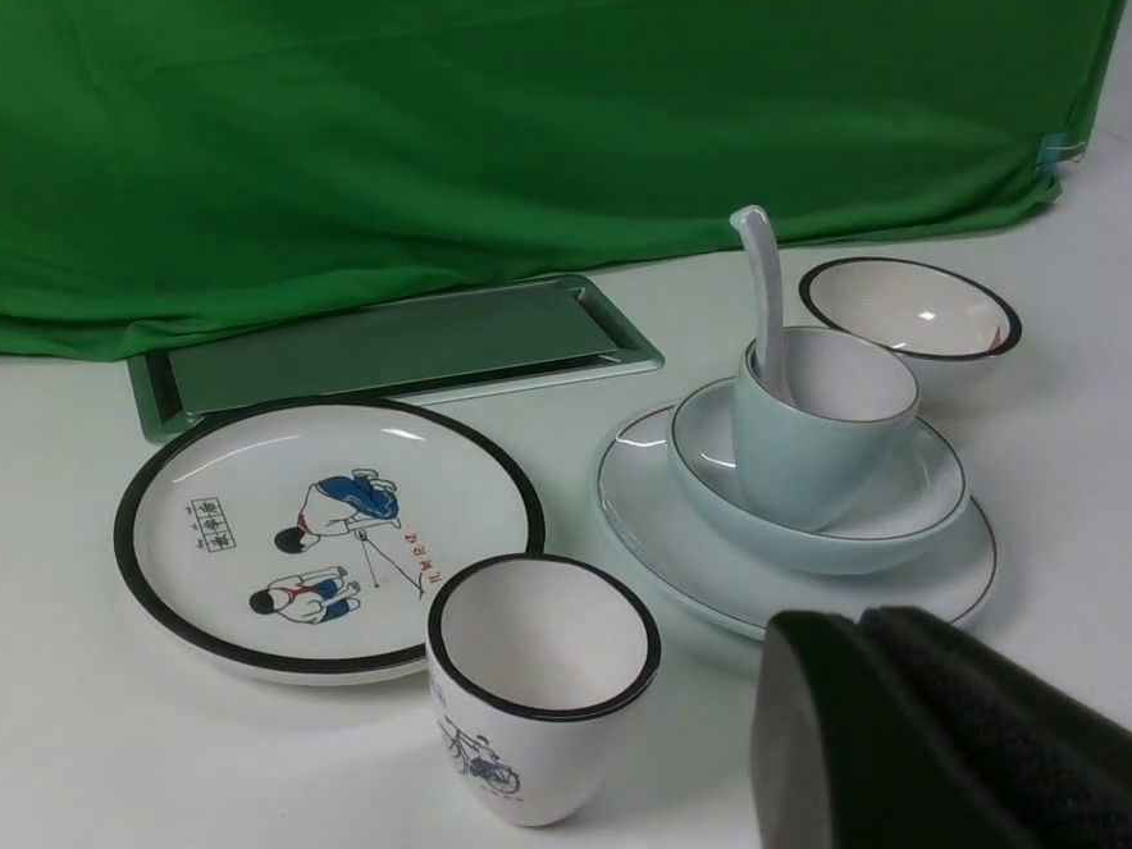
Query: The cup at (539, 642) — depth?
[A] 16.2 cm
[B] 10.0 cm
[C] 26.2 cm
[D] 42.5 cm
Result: [D]
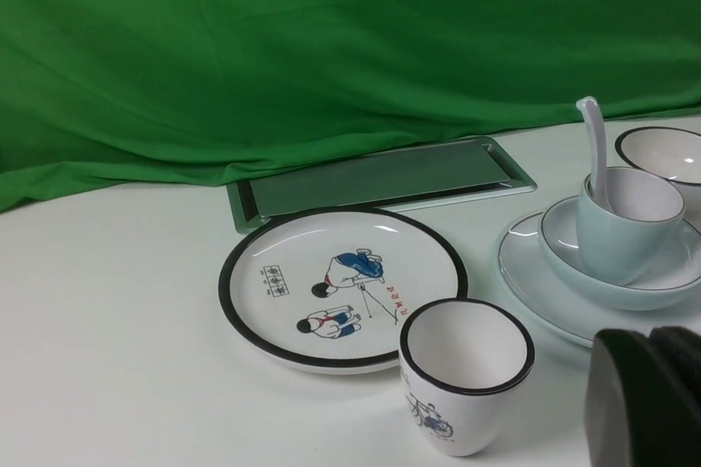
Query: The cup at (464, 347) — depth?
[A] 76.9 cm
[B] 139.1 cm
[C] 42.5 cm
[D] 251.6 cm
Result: [C]
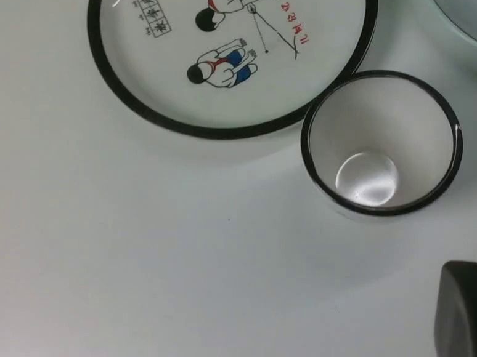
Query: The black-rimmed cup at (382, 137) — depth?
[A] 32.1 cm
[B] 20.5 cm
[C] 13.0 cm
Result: [A]
